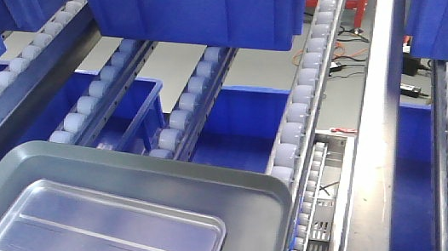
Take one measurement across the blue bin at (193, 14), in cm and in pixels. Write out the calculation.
Actual span ≈ 31.6 cm
Edges: (94, 14), (302, 14)
Span in the image = 302 − 94 = 208 px
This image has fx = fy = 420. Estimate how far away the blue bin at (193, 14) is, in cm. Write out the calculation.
Distance = focal length × actual span / span in the image = 420 × 31.6 / 208 = 63.8 cm
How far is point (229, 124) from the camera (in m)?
1.147
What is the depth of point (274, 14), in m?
0.589
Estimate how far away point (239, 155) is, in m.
1.117
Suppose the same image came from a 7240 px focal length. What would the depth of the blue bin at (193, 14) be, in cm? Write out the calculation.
Distance = focal length × actual span / span in the image = 7240 × 31.6 / 208 = 1099.9 cm
